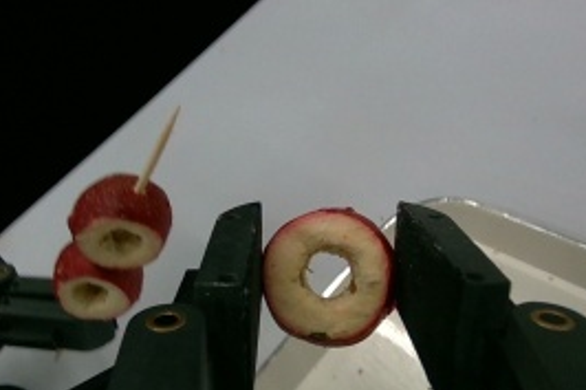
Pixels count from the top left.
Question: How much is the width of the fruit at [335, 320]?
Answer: about 2.3 cm

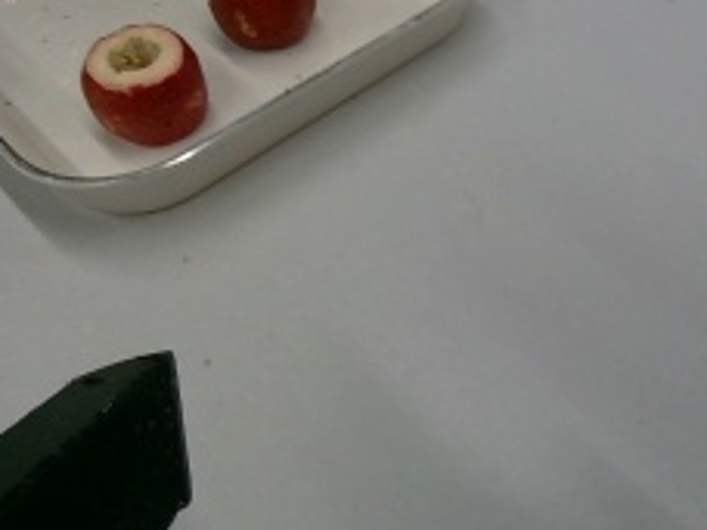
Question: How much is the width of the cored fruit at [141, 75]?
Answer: about 2.9 cm

